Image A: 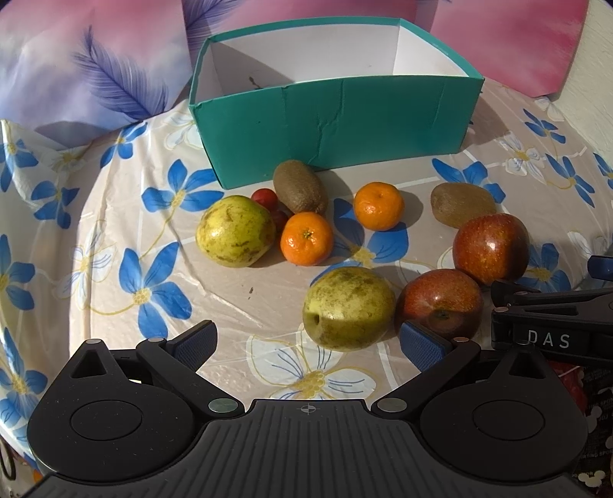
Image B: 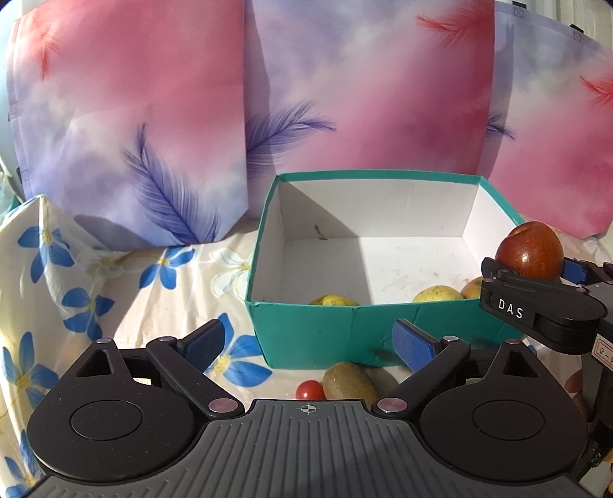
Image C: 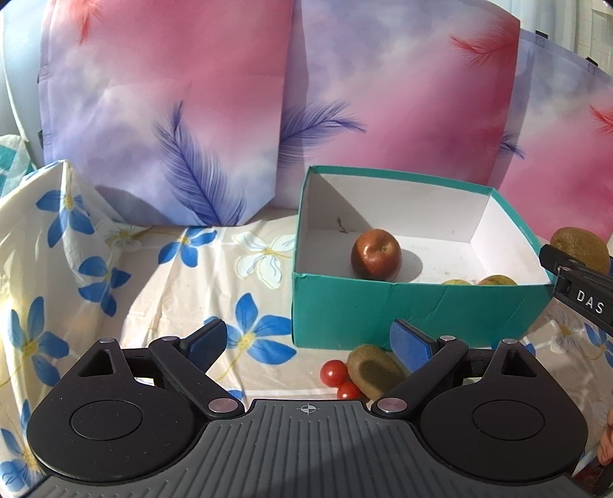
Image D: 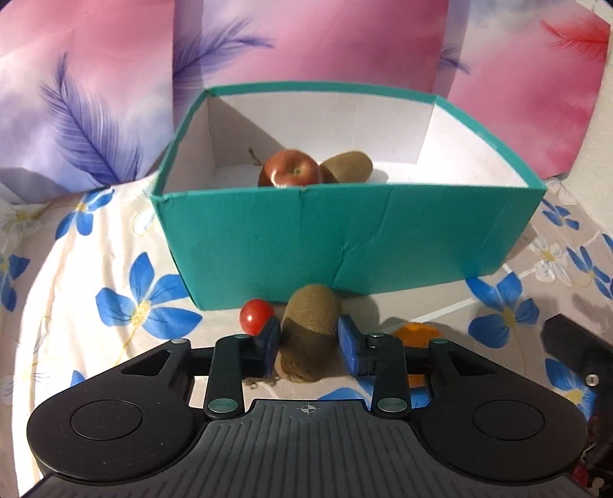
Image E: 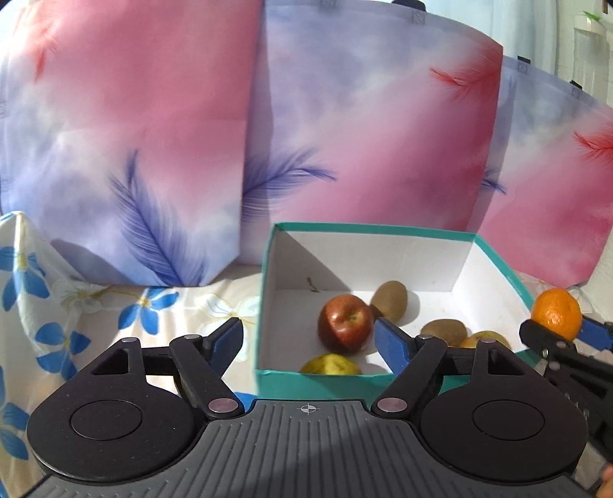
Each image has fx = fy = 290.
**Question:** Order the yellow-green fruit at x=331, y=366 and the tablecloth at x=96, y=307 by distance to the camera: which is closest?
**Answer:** The yellow-green fruit

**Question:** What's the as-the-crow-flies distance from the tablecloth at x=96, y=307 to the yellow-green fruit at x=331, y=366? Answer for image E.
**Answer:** 34 cm

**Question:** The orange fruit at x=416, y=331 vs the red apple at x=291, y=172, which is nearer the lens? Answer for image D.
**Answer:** The orange fruit

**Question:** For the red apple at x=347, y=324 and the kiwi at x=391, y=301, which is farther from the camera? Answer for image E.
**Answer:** The kiwi

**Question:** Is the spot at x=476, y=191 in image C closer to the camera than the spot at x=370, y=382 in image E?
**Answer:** No

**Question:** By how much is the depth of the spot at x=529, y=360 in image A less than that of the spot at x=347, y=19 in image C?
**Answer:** 22 cm

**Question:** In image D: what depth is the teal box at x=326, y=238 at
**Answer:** 16 cm

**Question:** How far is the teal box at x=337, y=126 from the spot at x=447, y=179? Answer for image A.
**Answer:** 14 cm

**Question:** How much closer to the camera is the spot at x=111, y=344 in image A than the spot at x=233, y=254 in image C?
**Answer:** 17 cm

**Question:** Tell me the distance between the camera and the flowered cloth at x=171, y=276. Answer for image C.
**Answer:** 35 cm

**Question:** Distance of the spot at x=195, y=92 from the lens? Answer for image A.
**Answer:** 22 cm

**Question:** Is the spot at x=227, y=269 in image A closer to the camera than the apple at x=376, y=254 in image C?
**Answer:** Yes

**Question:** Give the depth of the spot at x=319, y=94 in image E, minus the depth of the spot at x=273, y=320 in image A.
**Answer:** 10 cm

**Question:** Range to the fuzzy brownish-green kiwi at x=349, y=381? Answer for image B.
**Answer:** 22 cm

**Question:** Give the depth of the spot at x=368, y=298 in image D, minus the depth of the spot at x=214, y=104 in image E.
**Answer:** -8 cm

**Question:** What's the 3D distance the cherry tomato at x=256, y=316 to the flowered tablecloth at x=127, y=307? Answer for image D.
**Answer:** 12 cm

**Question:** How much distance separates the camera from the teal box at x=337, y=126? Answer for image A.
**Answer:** 24 cm

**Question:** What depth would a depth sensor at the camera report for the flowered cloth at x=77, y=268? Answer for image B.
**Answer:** 30 cm

